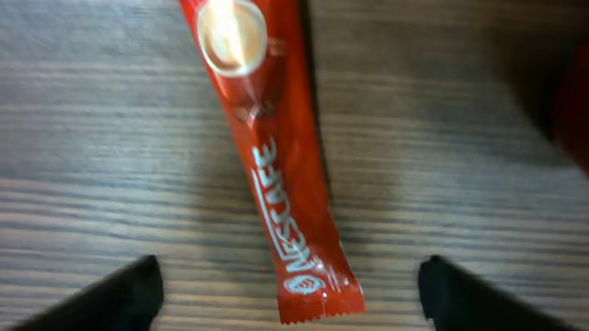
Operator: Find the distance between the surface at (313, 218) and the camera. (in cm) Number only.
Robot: 9.8
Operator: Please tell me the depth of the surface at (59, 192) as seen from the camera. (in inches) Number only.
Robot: 4.1
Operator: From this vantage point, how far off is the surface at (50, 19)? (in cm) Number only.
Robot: 7.9
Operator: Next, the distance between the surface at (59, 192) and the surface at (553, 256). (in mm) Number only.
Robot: 188
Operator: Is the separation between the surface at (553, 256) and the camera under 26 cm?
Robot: Yes
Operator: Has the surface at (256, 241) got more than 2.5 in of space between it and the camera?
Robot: Yes
